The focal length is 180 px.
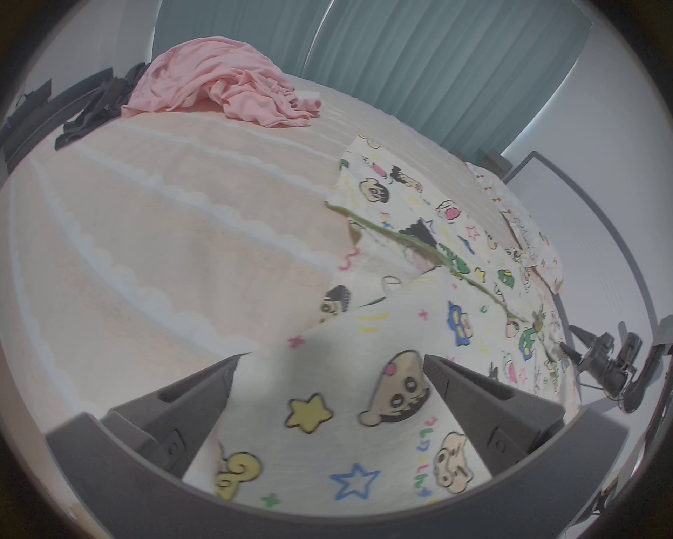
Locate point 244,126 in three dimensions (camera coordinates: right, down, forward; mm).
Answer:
(-131, -206, 201)

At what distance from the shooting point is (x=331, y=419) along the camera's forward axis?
0.245 ft

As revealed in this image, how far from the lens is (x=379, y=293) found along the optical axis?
0.423ft

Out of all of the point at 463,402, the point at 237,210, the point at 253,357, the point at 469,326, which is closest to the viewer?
the point at 463,402

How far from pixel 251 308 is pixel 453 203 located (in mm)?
319

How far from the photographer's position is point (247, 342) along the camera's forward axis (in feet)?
0.271

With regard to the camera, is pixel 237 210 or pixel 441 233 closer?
pixel 237 210

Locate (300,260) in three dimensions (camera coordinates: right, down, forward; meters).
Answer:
(-0.023, -0.006, 0.121)

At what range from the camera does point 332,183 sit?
0.183 metres

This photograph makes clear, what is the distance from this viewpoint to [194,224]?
104mm

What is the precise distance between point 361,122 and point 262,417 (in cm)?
61.1

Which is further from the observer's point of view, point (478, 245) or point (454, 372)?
point (478, 245)

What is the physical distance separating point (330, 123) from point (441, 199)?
272mm

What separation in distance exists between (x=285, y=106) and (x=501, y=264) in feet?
1.499

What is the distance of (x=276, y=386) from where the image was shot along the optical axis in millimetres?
75

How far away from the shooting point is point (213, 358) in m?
0.073

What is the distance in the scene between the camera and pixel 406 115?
3.340 ft

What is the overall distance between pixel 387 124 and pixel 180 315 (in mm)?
823

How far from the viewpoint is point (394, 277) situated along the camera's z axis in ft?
0.471

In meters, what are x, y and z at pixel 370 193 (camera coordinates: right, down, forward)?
(0.039, -0.083, 0.189)

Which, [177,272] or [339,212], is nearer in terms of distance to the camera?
[177,272]

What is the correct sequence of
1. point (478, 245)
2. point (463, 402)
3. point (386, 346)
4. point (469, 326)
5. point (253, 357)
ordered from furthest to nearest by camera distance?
point (478, 245), point (469, 326), point (386, 346), point (253, 357), point (463, 402)

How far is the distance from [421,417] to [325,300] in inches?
3.84
